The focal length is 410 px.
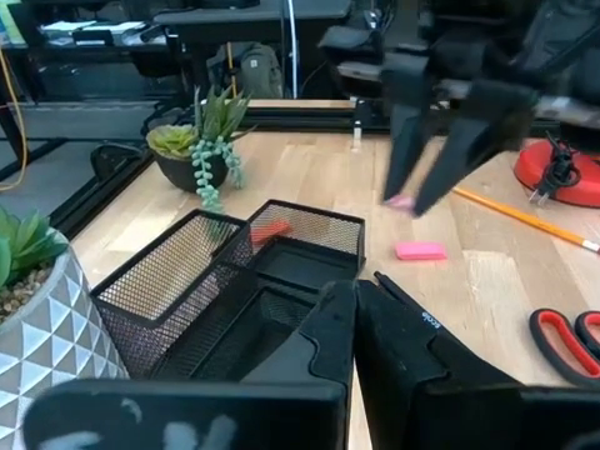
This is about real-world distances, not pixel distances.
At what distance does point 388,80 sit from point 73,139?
311.5cm

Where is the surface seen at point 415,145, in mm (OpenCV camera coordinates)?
(68, -46, 236)

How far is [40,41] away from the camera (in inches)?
75.16

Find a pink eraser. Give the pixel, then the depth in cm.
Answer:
[421,251], 40.2 cm

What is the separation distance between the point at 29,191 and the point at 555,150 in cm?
249.0

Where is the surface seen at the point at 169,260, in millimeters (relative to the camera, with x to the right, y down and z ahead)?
(-94, 26, 292)

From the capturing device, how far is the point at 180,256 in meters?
0.30

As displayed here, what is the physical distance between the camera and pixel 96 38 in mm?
1885

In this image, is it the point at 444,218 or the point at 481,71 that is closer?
the point at 481,71

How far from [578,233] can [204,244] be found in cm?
38.4

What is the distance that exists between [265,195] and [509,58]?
13.37 inches

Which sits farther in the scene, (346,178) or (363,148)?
(363,148)

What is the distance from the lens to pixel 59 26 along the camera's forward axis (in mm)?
2090

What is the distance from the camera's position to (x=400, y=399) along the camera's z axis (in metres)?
0.06

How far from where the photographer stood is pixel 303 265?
0.40 m

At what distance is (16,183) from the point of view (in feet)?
7.53

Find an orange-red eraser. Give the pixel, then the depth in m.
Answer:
[269,230], 0.418 m

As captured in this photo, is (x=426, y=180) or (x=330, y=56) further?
(x=330, y=56)

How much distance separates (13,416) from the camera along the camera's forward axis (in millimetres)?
196
